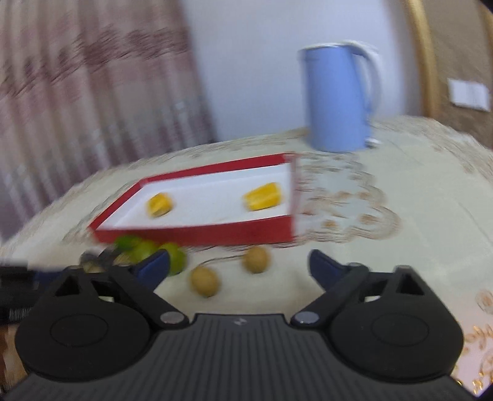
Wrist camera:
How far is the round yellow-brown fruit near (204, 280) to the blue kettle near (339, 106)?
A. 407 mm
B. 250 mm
A
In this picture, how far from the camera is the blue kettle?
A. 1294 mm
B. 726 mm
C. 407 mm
C
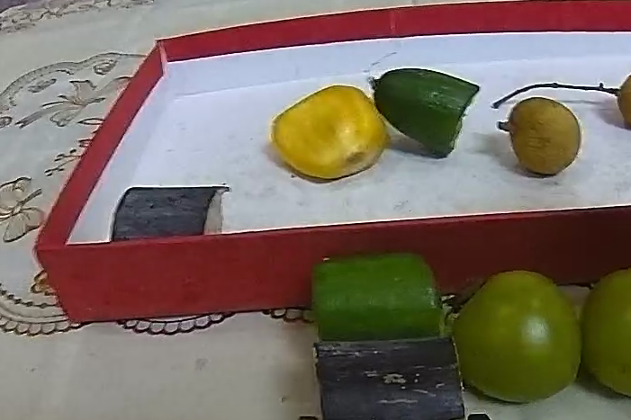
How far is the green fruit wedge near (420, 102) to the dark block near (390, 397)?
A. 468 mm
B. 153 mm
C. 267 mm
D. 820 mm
B
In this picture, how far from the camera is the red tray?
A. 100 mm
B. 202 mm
B
